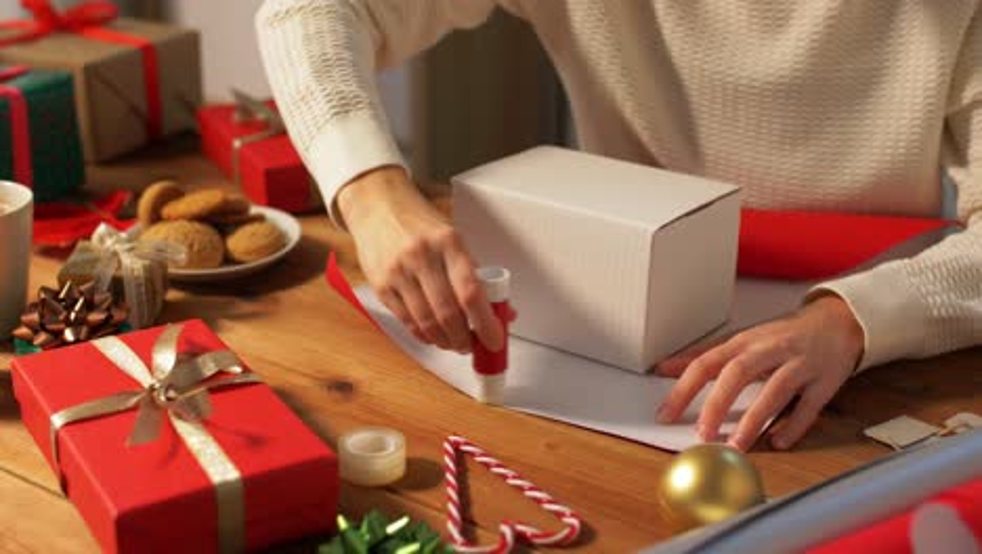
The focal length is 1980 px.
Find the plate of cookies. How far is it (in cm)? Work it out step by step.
Position in the image: (215, 231)
Opposite edges: (137, 212), (292, 248)
Size in pixels = sqrt((292 - 137)**2 + (248 - 212)**2) = 159 px
Actual size ~ 14.1 cm
Distance = focal length * actual size / size in pixels = 1980 * 14.1 / 159 = 175.6 cm
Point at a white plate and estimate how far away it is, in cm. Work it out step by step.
Position in the image: (248, 267)
Opposite edges: (171, 280), (299, 223)
Size in pixels = sqrt((299 - 171)**2 + (280 - 223)**2) = 140 px
Actual size ~ 12.9 cm
Distance = focal length * actual size / size in pixels = 1980 * 12.9 / 140 = 182.4 cm
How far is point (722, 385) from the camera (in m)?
1.50
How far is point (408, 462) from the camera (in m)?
1.43
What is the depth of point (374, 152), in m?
1.62
